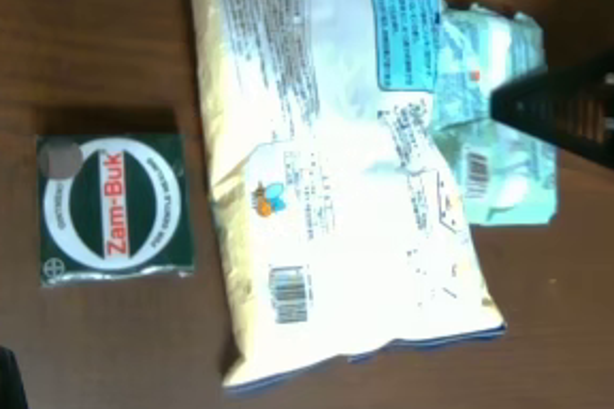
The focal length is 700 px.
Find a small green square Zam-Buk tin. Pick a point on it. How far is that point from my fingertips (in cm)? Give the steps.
Where the fingertips would meet: pixel (342, 389), depth ≈ 9.5 cm
Small green square Zam-Buk tin: pixel (114, 177), depth ≈ 29.4 cm
Forward = object depth − fingertip depth = 29.4 − 9.5 = 19.9 cm
Right of the fingertips ≈ -9.9 cm
Down from the fingertips ≈ -1.9 cm
Distance = √(forward² + right² + down²) = √(19.9² + (-9.9)² + (-1.9)²) = 22.3 cm
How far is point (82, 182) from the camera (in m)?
0.289
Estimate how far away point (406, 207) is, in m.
0.305
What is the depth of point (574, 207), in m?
0.404
